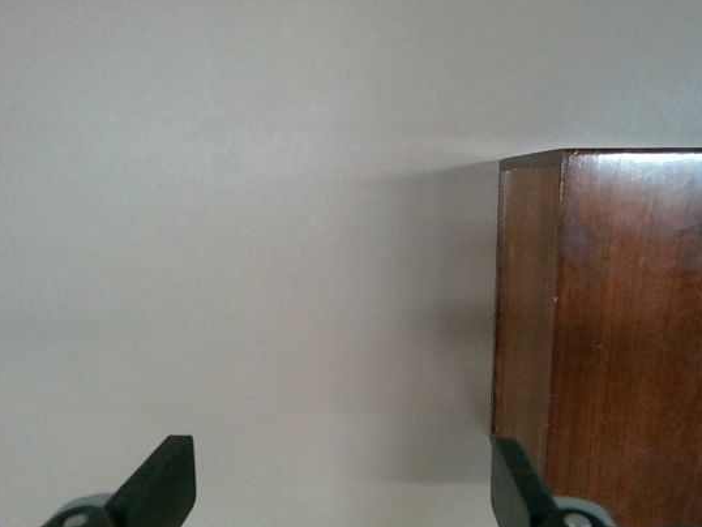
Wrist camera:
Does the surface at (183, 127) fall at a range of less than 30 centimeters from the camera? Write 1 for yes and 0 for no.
0
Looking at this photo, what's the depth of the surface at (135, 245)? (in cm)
62.0
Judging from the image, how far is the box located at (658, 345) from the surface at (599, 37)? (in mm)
356
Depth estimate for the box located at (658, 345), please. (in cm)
38.1
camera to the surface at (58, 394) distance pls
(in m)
0.657
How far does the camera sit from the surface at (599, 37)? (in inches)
21.5
